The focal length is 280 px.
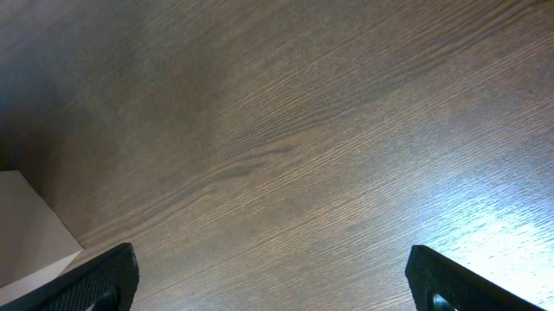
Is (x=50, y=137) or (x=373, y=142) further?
(x=50, y=137)

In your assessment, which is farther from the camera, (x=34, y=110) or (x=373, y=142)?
(x=34, y=110)

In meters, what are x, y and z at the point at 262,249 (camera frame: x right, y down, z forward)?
(-0.013, 0.103, 0.303)

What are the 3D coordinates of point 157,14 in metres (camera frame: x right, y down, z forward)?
(-0.131, -0.159, 0.315)

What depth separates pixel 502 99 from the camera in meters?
0.257

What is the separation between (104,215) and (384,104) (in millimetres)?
343

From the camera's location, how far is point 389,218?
279 mm

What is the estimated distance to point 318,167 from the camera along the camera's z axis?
28.9 cm

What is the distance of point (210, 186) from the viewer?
0.311 meters

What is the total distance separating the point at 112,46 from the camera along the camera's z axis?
1.071ft

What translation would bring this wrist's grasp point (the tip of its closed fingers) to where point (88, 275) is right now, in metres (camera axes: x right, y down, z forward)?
(-0.047, -0.004, -0.025)

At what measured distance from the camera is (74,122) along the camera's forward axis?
13.36 inches

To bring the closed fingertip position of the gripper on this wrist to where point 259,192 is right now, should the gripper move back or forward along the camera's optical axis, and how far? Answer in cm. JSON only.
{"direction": "forward", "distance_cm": 20.7}

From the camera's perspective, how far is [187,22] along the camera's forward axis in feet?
1.013

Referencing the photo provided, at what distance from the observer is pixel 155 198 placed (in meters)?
0.323

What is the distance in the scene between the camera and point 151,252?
12.88 inches

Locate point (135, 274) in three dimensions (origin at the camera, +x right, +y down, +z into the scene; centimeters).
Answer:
(-4.7, 4.0, 9.3)

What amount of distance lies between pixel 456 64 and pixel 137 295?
0.427 metres

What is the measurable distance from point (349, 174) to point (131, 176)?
0.812 ft

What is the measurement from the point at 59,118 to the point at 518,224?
0.512 metres

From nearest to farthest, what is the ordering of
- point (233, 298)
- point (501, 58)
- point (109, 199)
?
point (501, 58)
point (233, 298)
point (109, 199)

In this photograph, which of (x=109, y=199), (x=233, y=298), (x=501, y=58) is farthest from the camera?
(x=109, y=199)

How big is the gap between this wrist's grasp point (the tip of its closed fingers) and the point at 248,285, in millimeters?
241

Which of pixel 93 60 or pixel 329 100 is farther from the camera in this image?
pixel 93 60

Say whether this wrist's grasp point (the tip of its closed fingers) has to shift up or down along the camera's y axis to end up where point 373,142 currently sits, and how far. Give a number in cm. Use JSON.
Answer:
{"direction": "up", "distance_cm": 4.6}

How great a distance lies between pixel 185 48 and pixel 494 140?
32.5cm

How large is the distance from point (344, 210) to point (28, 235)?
0.350 m
